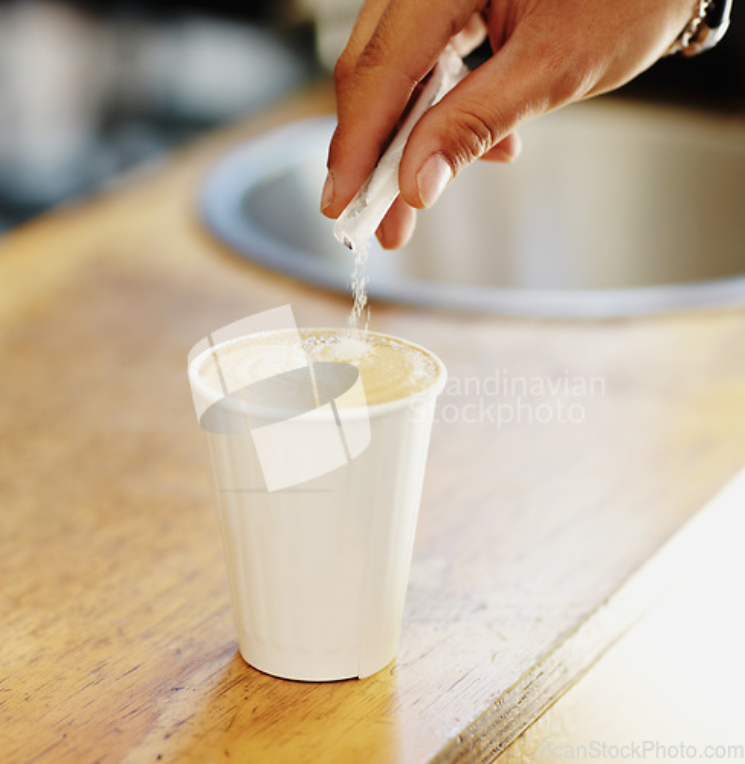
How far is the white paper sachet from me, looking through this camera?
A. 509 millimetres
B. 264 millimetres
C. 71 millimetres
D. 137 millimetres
A
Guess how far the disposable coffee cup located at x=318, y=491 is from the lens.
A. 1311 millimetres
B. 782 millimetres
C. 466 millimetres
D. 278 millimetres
C
